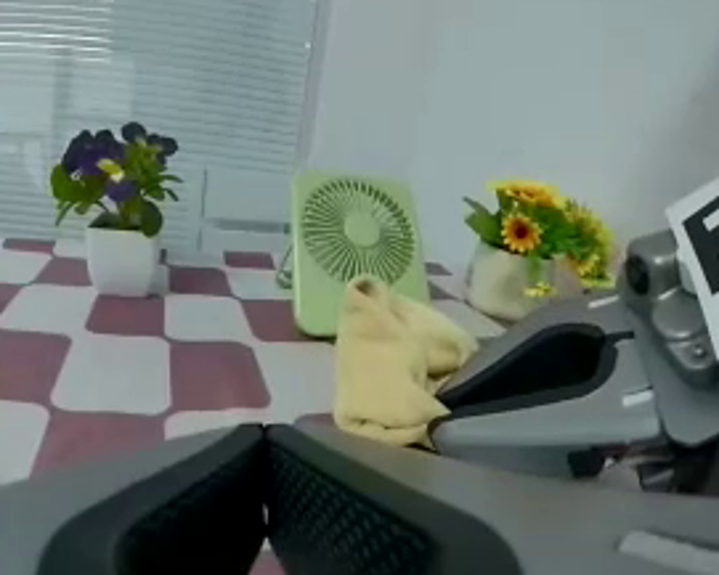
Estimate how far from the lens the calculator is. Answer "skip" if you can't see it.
skip
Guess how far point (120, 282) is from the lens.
Estimated at 12.4 in.
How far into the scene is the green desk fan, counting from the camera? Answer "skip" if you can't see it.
That's 14.4 in.
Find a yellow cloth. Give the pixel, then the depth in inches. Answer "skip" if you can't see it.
(388, 353), 8.2 in
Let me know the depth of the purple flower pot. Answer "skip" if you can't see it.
About 10.9 in.
